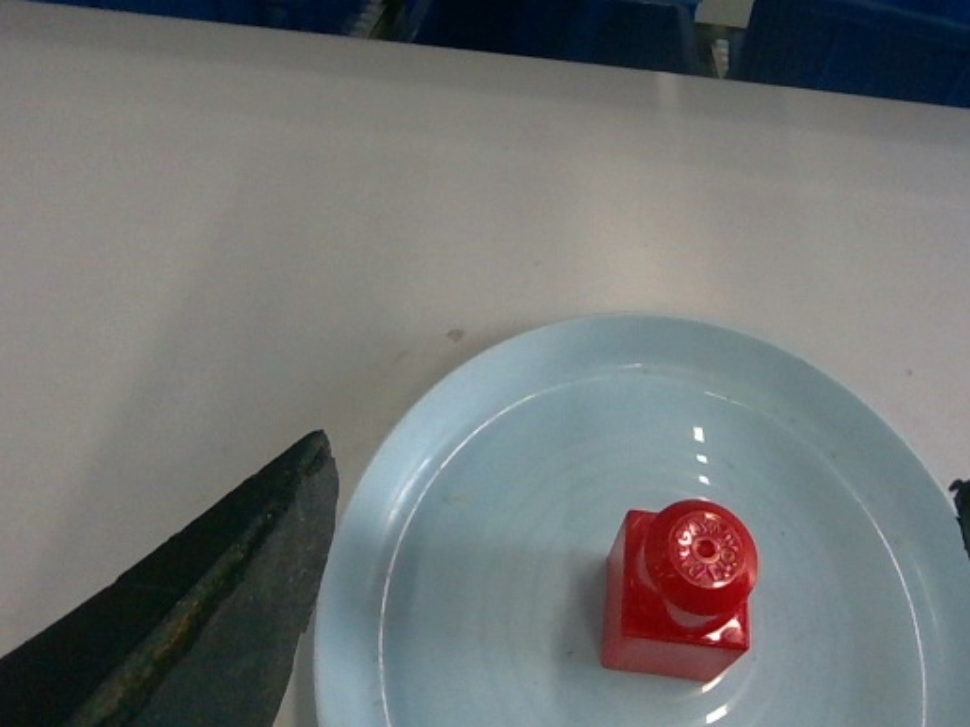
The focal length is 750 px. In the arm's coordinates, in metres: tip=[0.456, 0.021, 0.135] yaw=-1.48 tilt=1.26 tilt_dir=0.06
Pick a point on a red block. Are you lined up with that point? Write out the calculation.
Red block: pixel (688, 596)
Where the gripper would land if lowered vertically: (565, 696)
Gap right in the picture ≈ 0.023 m
Gap up in the picture ≈ 0.009 m
Picture right, in the arm's axes = (cos(yaw), sin(yaw)) = (cos(-1.48), sin(-1.48)) = (0.091, -0.996)
Picture up, in the arm's axes = (-sin(yaw), cos(yaw)) = (0.996, 0.091)
Move = gap right × picture right + gap up × picture up = 0.023 × (0.091, -0.996) + 0.009 × (0.996, 0.091) = (0.011, -0.022) m
New position = tip + move = (0.456, 0.021) + (0.011, -0.022) = (0.467, -0.001) m
Distance to move = √(0.011² + (-0.022)²) = 0.025 m
Lined up (within 0.02 m)? 0.025 ≥ 0.02, so no
